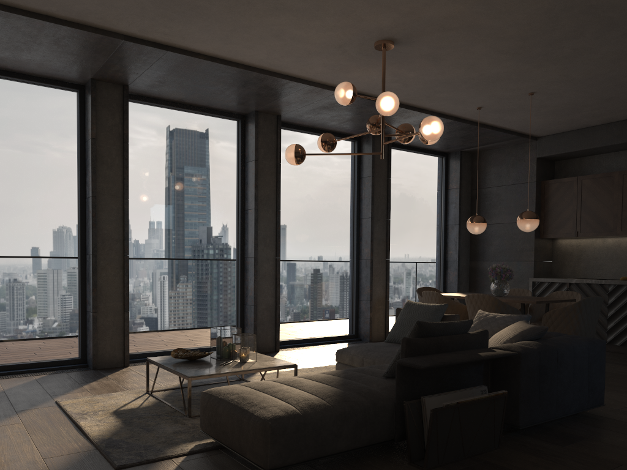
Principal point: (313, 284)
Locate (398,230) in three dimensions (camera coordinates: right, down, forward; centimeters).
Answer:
(135, -85, 852)

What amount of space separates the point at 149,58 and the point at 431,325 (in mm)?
3608

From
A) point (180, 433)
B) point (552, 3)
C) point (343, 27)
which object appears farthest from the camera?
point (343, 27)

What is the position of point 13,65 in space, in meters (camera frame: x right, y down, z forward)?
(-2.89, -2.10, 5.20)

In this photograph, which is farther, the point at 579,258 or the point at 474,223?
the point at 579,258

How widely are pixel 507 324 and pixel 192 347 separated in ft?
12.4

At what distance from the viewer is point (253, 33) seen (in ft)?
14.8

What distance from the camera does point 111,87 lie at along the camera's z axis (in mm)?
5673

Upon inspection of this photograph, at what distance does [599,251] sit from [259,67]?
5.57 m

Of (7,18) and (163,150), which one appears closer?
(7,18)

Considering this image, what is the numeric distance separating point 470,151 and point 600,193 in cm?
220

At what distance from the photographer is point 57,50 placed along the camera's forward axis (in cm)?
481

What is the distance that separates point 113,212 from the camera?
18.8 ft

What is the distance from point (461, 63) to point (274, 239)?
9.85 ft

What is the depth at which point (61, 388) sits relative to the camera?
4.80 m

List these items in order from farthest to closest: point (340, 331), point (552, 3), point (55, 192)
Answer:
point (340, 331)
point (55, 192)
point (552, 3)

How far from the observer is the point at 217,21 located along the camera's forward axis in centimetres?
431

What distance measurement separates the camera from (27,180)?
18.0 ft

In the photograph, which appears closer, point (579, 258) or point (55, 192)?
point (55, 192)

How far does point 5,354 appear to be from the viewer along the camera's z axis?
543 cm

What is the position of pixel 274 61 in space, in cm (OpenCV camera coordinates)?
(-37, -213, 515)

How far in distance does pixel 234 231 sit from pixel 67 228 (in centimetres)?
197

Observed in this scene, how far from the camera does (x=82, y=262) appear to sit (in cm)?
579
